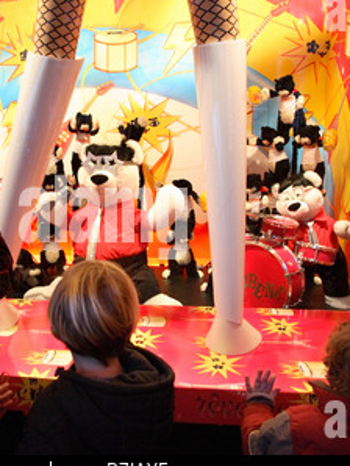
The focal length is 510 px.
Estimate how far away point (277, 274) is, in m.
1.669
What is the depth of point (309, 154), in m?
2.033
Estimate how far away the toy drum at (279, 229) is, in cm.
176.2
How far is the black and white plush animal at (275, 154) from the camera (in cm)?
214.3
